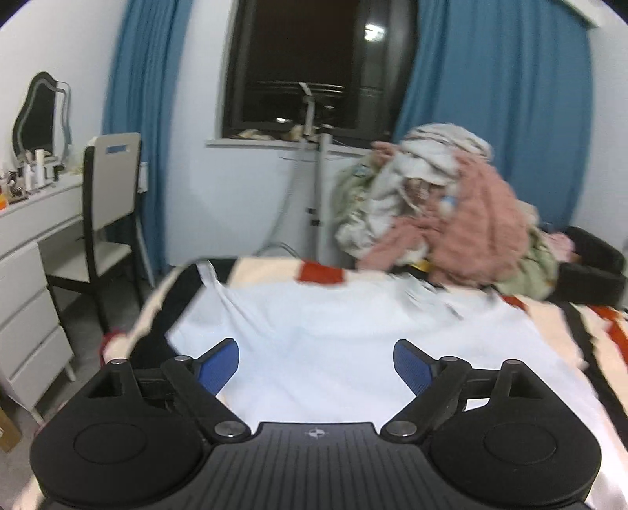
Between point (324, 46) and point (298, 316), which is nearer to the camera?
point (298, 316)

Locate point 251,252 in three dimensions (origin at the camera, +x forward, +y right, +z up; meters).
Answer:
(1.695, -0.386, 0.120)

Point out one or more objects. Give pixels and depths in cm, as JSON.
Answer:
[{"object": "chair", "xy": [105, 212], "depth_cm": 87.5}]

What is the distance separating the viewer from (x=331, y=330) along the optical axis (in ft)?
1.346

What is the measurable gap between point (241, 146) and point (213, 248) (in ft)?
2.067

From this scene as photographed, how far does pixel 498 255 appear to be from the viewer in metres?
1.016

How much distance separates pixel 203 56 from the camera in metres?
1.218

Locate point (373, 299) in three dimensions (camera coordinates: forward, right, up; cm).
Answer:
(49.4, 9.7, -4.6)

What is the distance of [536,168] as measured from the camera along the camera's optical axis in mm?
1353

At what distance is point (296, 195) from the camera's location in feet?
4.707

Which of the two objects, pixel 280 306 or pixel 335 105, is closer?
pixel 280 306

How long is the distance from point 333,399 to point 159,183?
1.634m

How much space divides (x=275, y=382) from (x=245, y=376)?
0.119ft

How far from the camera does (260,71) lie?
1.360 m

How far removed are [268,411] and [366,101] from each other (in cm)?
166.7

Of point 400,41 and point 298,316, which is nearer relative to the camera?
point 298,316

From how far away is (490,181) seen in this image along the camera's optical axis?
967 millimetres

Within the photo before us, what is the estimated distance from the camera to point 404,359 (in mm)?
122
